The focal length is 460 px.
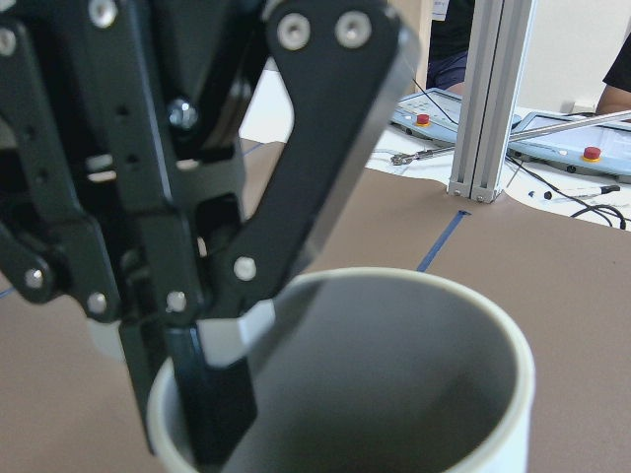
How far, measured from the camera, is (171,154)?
0.097m

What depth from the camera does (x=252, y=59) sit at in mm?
98

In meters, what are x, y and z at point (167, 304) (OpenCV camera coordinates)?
(-0.035, 0.016, 0.107)

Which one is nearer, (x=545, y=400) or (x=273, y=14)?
(x=273, y=14)

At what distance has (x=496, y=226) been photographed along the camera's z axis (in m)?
0.595

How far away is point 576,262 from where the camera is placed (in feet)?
1.737

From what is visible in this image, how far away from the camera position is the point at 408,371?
0.441 feet

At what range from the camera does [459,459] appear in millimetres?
134

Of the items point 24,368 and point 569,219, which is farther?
point 569,219

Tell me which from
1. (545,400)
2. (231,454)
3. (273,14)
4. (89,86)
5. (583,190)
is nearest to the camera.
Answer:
(273,14)

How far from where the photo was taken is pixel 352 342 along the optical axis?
5.38 inches

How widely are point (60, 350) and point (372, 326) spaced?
1.396 feet

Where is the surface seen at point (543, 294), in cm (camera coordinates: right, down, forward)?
(24.4, 6.4, 48.9)

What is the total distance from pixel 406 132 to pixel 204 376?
1061mm

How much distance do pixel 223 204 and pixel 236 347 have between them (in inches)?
1.39

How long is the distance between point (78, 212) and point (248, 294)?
0.044 meters

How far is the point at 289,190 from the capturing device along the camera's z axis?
0.089 m

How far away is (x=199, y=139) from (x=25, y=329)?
1.596 feet

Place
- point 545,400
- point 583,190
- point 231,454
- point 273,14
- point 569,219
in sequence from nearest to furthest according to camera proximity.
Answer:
point 273,14
point 231,454
point 545,400
point 569,219
point 583,190

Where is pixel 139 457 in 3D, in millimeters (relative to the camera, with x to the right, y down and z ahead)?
(-138, 174, 355)

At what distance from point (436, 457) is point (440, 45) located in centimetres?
152.3

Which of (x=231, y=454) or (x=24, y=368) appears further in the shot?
(x=24, y=368)

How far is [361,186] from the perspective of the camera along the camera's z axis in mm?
699
